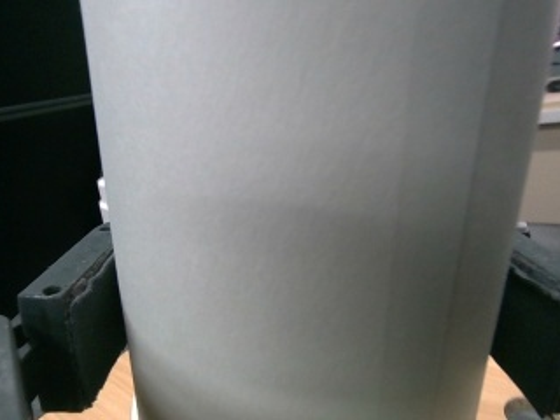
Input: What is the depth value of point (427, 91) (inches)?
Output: 1.8 inches
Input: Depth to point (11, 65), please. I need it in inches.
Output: 42.7 inches
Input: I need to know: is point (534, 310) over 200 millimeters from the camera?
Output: no
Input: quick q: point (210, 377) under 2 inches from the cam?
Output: no
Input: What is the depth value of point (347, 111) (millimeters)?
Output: 47 millimeters
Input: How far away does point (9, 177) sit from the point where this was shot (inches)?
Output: 45.5 inches
